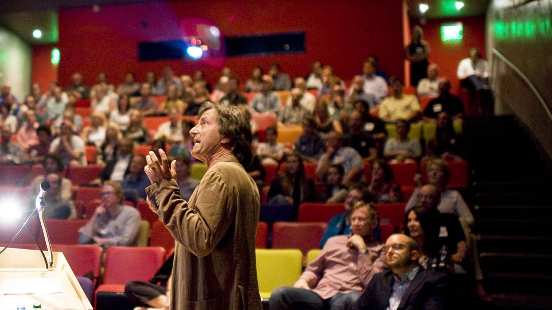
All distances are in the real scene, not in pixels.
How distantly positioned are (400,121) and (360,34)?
157 inches

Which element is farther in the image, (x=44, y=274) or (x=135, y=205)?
(x=135, y=205)

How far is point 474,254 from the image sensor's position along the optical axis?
429 centimetres

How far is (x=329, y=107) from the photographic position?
25.6 feet

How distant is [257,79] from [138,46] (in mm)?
2866

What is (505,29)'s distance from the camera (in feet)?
25.9

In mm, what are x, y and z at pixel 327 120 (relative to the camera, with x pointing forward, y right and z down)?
(7312, 605, -412)

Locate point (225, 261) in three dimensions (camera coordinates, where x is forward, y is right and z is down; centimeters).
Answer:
(187, -15, 32)

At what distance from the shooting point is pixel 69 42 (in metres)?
11.7

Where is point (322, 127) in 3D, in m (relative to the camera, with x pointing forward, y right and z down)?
(7.18, 0.54, -0.32)

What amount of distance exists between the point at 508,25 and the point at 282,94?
3374 millimetres

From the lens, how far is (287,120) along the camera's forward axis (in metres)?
8.02

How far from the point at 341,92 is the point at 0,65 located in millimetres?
7889

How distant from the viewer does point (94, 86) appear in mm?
10125

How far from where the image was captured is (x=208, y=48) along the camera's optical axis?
36.3 feet

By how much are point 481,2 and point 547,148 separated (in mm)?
6228

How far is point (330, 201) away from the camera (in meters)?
5.38

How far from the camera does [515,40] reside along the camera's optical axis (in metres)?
6.88

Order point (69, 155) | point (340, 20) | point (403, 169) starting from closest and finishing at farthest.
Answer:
1. point (403, 169)
2. point (69, 155)
3. point (340, 20)

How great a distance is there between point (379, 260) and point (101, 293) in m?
1.76

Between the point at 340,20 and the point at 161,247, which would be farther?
the point at 340,20

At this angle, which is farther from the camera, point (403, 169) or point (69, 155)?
point (69, 155)

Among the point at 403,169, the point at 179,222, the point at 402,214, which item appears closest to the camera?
the point at 179,222
